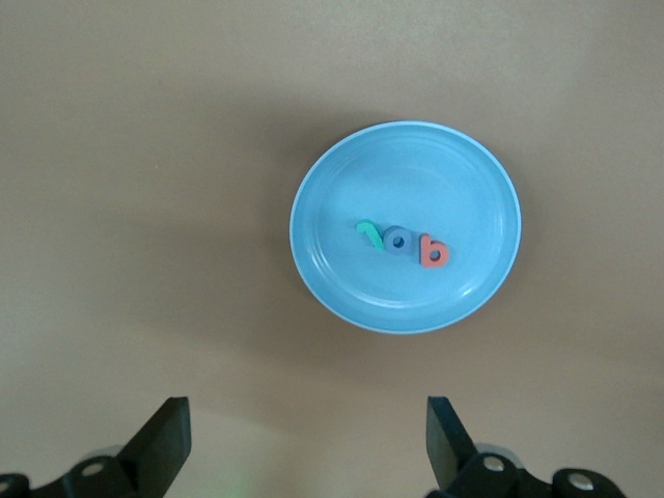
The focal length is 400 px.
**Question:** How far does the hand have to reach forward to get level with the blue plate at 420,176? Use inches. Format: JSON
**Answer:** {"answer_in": 7.6}

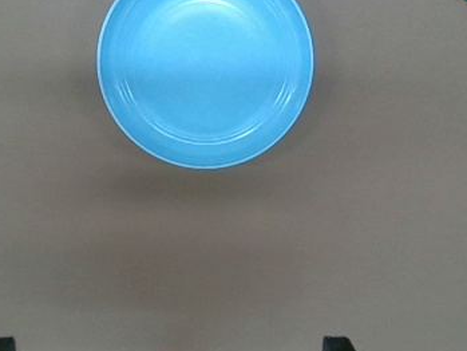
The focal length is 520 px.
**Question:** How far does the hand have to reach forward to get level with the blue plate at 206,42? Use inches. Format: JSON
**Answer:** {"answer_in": 13.2}

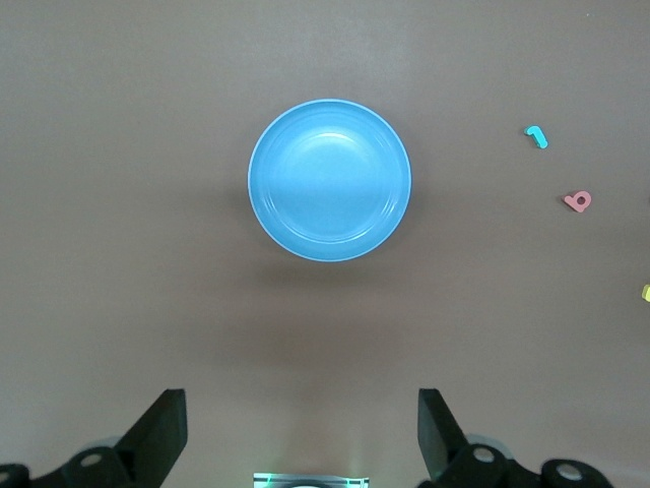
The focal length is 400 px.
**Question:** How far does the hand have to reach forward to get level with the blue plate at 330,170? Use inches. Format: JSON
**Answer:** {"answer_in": 13.4}

